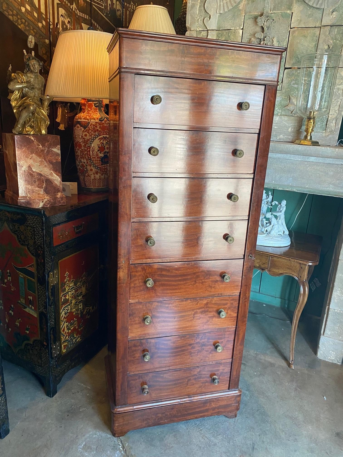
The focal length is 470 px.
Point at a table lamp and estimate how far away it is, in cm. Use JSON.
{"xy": [92, 94], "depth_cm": 222.5}
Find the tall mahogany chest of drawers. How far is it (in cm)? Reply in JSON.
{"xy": [183, 220], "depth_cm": 190.8}
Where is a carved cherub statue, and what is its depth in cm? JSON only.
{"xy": [29, 98], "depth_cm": 212.5}
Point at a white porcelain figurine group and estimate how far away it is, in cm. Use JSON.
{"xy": [272, 223], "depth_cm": 263.7}
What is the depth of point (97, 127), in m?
2.32
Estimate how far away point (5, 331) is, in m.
2.36
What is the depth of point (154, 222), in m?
1.88
